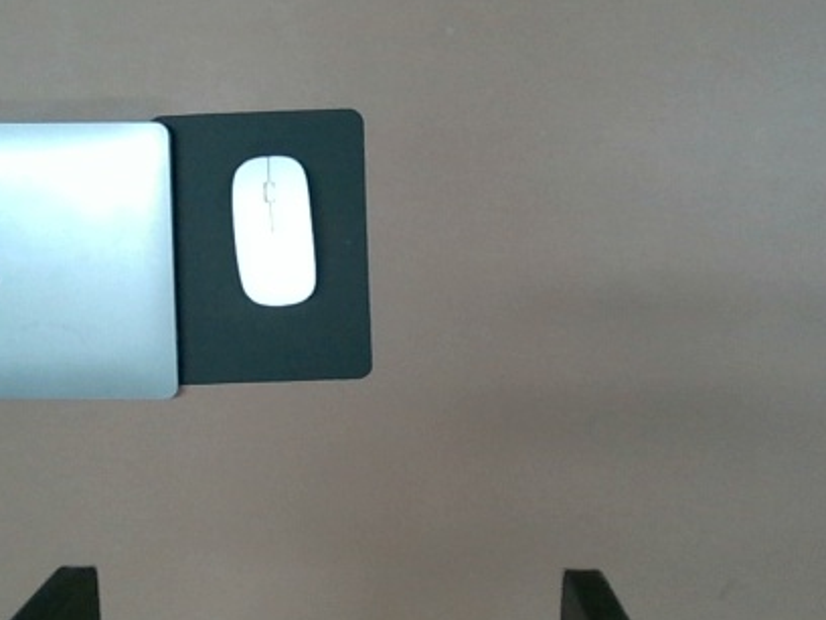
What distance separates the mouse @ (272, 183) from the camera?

The depth is 60.1cm.

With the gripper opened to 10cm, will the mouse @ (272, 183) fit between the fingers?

Yes.

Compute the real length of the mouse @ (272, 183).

My estimate is 11.5cm.

